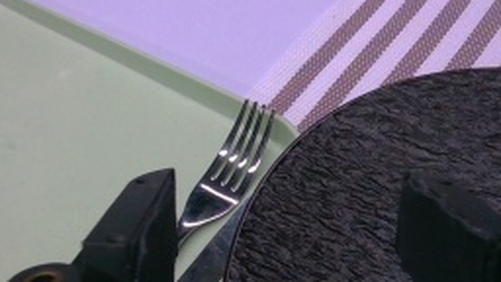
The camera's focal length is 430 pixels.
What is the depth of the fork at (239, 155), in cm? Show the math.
Real span ≈ 6.8 cm
Edge pixels: (198, 226), (267, 108)
Span in pixels = √((267 - 198)² + (226 - 108)²) = 137 px
Depth = focal length · real span / span in pixels = 430 · 6.8 / 137 = 21.3 cm
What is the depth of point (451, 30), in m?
0.24
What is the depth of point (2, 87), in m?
0.29
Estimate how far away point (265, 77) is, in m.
0.25
